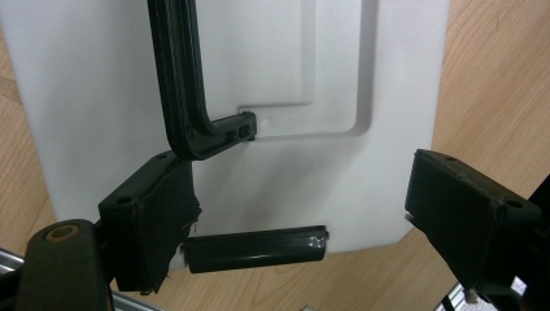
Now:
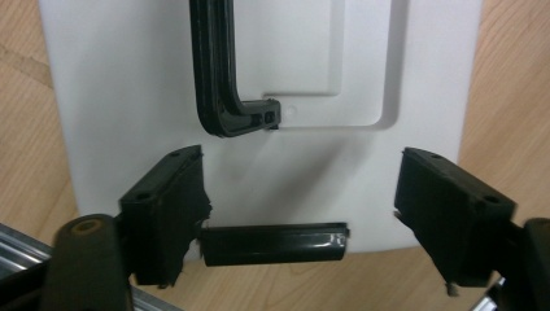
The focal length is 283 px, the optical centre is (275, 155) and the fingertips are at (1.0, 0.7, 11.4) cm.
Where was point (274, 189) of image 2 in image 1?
[254, 197]
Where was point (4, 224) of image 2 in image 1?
out of view
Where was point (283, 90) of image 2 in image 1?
[257, 102]
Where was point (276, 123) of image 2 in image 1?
[252, 135]
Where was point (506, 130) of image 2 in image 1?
[477, 127]
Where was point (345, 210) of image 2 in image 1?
[324, 214]
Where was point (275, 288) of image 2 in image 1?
[261, 287]
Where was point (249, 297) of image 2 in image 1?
[237, 297]
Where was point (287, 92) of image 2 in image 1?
[261, 104]
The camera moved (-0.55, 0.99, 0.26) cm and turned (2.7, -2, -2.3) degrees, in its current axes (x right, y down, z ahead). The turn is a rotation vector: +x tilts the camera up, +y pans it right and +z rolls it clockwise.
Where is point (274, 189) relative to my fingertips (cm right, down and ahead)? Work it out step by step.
Same point in image 1: (254, 197)
Lens distortion: small
Without the rotation = (254, 197) rotated by (-2.7, 2, 2.3) degrees = (262, 210)
Shift in y = 210 − 189 = 21 px
Pixels from centre = 210 − 155 = 55 px
Depth = (focal length × move down − pixels from centre × move ahead) / shift = (283 × 0.99 − 55 × 0.26) / 21 = (280.17 − 14.3) / 21 = 265.87 / 21 = 12.7 cm
Right of the camera = (x − centre x) × depth / focal length = (274 − 275) × 12.7 / 283 = 0.0 cm
Down from the camera = (y − centre y) × depth / focal length = (189 − 155) × 12.7 / 283 = 1.5 cm
From the fingertips = (right, down, depth) − fingertips = (0.0, 1.5, 12.7) − (1.0, 0.7, 11.4) = (-1.0, 0.8, 1.3) cm
Between the fingers? maybe
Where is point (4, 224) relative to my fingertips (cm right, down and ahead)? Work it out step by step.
Same point in image 1: out of view, so can't triangulate
Estimated depth ≈ 14.6 cm
Right of the camera = (x − centre x) × depth / focal length = (4 − 275) × 14.6 / 283 = -14.0 cm
Down from the camera = (y − centre y) × depth / focal length = (224 − 155) × 14.6 / 283 = 3.6 cm
From the fingertips = (right, down, depth) − fingertips = (-14.0, 3.6, 14.6) − (1.0, 0.7, 11.4) = (-15.0, 2.9, 3.2) cm
Between the fingers? no
